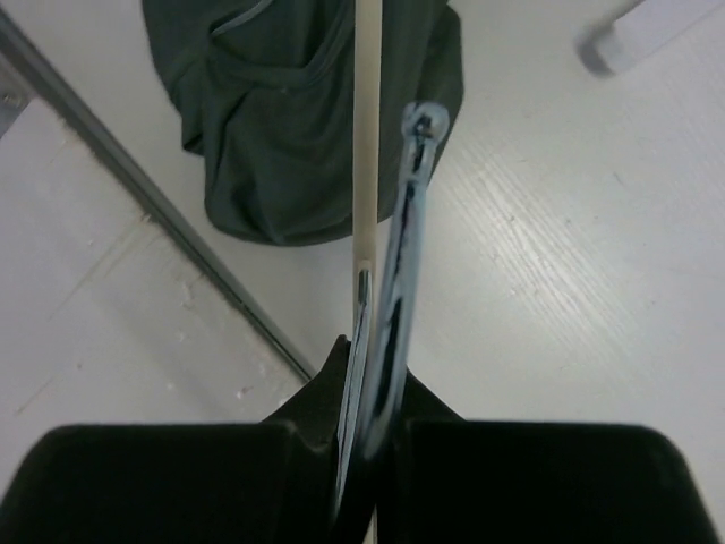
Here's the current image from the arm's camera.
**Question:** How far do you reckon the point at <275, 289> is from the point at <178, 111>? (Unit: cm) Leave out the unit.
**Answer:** 15.2

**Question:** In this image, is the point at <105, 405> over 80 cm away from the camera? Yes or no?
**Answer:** No.

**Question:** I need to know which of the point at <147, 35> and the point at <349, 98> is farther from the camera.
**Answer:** point at <147, 35>

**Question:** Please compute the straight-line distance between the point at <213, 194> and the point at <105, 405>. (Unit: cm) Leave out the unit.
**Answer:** 23.6

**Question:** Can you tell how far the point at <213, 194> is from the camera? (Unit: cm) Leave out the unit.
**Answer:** 30.4

